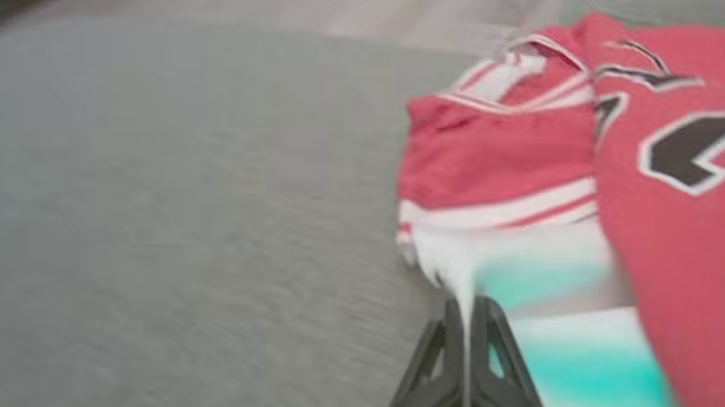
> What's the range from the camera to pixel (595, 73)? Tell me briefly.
The distance between the lens and pixel (595, 73) is 188 millimetres.
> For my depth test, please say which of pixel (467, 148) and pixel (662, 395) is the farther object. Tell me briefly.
Ranking pixel (467, 148) and pixel (662, 395) by depth, the farther comes out as pixel (467, 148).
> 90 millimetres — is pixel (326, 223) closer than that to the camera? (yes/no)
No.
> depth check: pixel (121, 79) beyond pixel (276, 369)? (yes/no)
Yes.
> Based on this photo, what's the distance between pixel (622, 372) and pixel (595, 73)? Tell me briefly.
Between pixel (622, 372) and pixel (595, 73), the distance is 133 millimetres.
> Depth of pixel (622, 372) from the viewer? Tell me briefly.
In this image, the depth of pixel (622, 372) is roughly 93 millimetres.
